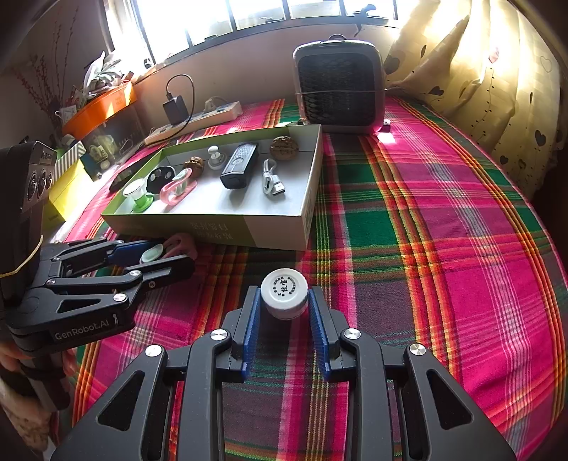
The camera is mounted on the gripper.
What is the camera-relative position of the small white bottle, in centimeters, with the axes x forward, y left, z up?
(11.8, -0.1, -3.0)
